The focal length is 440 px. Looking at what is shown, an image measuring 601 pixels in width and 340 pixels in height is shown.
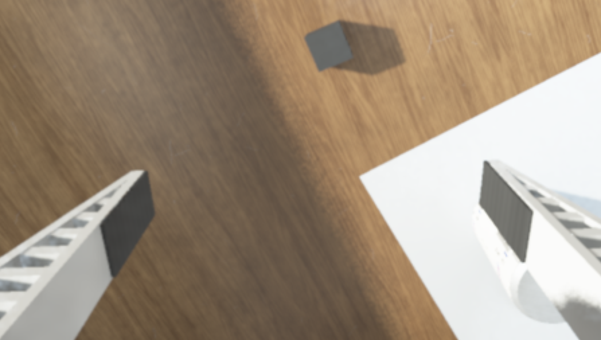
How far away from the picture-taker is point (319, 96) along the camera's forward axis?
40.3 centimetres

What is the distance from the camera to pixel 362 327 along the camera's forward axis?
0.505 metres

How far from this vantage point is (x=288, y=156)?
430mm

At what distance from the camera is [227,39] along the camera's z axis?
38.9 cm

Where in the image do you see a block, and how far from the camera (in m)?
[328, 46], 0.353 m

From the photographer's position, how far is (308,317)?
1.661 ft

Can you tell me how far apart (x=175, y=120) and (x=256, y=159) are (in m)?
0.086

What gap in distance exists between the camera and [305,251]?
1.550ft

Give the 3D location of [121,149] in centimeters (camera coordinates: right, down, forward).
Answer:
(-17.8, -2.2, 44.3)

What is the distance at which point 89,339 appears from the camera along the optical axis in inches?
21.46

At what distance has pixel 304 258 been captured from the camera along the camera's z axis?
1.561 feet

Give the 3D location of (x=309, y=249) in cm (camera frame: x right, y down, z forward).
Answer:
(1.0, 8.2, 47.1)
